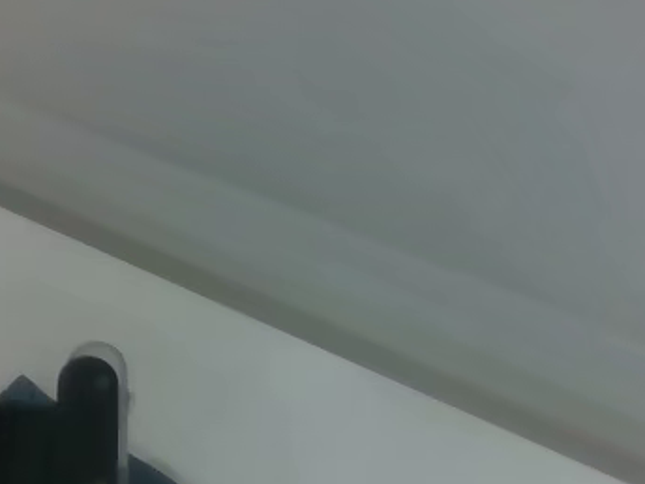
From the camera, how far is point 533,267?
693 millimetres

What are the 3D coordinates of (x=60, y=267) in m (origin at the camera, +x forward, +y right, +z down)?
(0.747, -0.171, 0.017)

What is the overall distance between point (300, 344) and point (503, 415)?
0.140 metres

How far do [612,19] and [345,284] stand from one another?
0.983 feet

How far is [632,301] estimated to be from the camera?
0.678m

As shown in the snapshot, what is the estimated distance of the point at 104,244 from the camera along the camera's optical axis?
0.788 metres

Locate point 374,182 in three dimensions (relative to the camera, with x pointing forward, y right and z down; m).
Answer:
(0.692, 0.031, -0.036)

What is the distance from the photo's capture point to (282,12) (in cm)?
60.6

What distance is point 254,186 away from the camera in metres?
0.748

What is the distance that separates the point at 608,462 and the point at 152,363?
29.6 cm

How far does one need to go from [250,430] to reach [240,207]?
163 millimetres

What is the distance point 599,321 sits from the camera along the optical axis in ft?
2.338

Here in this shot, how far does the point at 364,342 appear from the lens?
0.755m

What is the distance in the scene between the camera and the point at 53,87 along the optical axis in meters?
0.754

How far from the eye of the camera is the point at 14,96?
786 millimetres

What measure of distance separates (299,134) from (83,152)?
0.191 m

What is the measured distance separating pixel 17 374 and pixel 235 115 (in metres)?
0.208

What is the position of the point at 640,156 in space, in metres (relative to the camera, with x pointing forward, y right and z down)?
(0.584, 0.161, -0.043)
